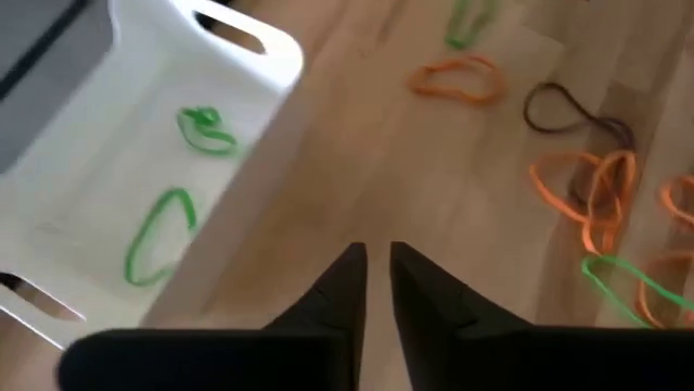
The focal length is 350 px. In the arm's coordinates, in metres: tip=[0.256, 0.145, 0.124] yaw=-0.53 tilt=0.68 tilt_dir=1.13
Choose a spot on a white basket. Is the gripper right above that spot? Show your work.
White basket: pixel (110, 156)
Where the gripper would land: (378, 290)
Error right in the picture: about -0.199 m
Error up in the picture: about 0.096 m
Picture right, in the arm's axes = (cos(yaw), sin(yaw)) = (cos(-0.53), sin(-0.53)) = (0.863, -0.506)
Picture up, in the arm's axes = (-sin(yaw), cos(yaw)) = (0.506, 0.863)
Move = error right * picture right + error up * picture up = -0.199 * (0.863, -0.506) + 0.096 * (0.506, 0.863) = (-0.123, 0.184) m
Goal = tip + move = (0.256, 0.145) + (-0.123, 0.184) = (0.133, 0.329) m
Length of the move = sqrt((-0.123)^2 + 0.184^2) = 0.221 m
Lined up (within 0.02 m)? 0.221 >= 0.02, so no
